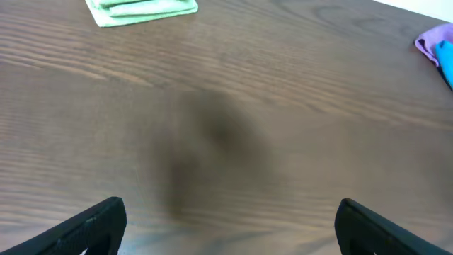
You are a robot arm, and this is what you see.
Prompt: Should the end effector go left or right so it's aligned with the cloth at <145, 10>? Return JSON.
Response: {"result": "left"}

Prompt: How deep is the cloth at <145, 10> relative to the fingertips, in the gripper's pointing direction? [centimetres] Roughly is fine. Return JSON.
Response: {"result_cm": 31}

